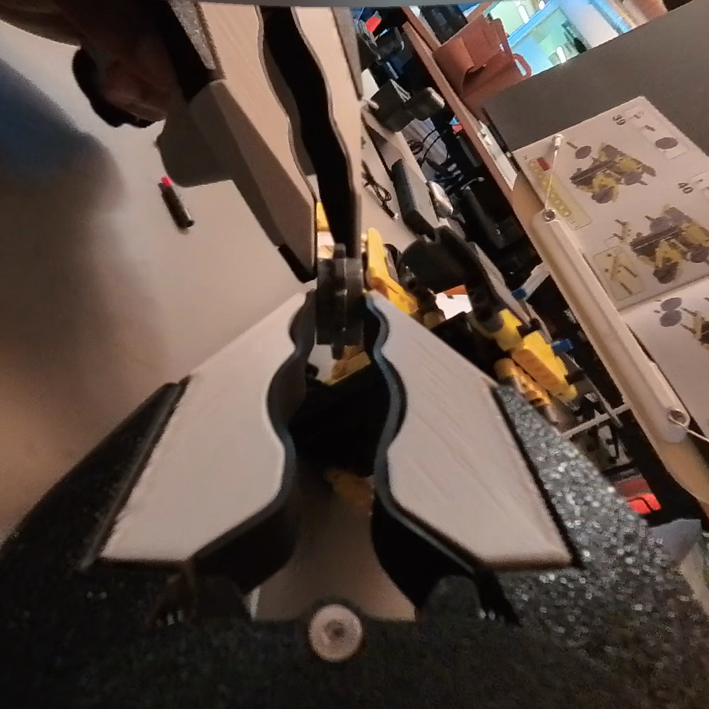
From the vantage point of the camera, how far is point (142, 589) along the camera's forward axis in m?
0.060

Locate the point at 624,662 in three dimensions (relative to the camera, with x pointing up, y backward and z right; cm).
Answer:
(-3.5, -5.5, 3.1)

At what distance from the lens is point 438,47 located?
2.112 m

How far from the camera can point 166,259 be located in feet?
0.743

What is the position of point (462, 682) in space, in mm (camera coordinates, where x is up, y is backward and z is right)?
(-34, -50, 11)

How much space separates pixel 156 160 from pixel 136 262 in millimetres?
83

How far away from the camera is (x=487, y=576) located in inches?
2.52

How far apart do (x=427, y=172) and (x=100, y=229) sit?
4.915 metres

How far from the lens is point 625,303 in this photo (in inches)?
14.97

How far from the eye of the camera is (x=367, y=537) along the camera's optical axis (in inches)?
9.54

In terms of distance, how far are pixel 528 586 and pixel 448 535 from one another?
0.46 inches

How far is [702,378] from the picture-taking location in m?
0.341

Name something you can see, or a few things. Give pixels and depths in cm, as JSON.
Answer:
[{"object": "open instruction booklet", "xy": [686, 266], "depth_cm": 37.0}, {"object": "small black pin", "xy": [176, 203], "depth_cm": 24.4}, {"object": "model", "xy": [532, 355], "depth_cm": 18.0}]

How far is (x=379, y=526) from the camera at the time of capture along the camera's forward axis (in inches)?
3.02

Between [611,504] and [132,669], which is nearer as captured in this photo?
[132,669]

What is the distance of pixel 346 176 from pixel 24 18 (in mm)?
145

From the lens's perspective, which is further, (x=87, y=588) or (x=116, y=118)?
(x=116, y=118)

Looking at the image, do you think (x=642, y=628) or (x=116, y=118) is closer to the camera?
(x=642, y=628)
